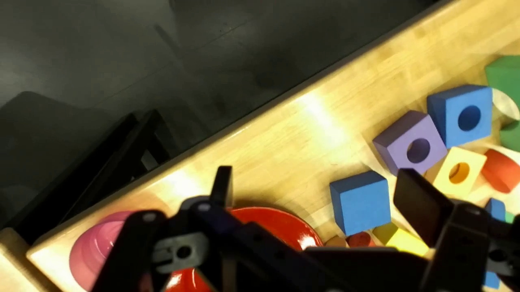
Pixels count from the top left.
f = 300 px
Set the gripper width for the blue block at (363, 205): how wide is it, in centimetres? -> 8.4
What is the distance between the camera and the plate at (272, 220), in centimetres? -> 44.5
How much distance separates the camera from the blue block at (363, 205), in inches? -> 17.3
